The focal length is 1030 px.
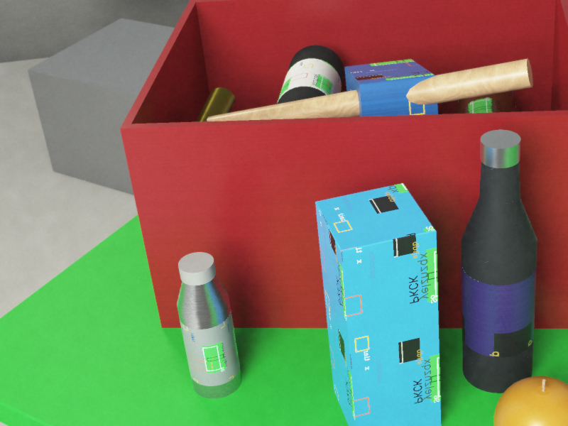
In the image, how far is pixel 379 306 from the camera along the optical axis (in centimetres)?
77.0

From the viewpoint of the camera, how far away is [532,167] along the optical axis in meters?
0.85

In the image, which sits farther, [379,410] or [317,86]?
[317,86]

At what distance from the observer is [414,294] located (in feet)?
2.53

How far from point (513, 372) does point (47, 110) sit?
201.7 cm

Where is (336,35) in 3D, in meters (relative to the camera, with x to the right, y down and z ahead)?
(0.058, -0.195, 1.127)

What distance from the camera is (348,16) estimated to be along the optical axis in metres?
1.11

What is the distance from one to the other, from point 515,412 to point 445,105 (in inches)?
18.39

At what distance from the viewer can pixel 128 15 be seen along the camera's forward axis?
3.42 meters

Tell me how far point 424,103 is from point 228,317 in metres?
0.26

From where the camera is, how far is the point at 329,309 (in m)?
0.84

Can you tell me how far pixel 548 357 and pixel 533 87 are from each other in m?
0.35

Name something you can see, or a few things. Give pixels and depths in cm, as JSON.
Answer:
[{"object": "box", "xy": [381, 307], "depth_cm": 77.1}]

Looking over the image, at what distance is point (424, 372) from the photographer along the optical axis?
815 millimetres

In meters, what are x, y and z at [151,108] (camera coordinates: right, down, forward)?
(-0.123, -0.096, 0.952)

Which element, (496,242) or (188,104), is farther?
(188,104)

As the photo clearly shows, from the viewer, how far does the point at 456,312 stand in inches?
37.29
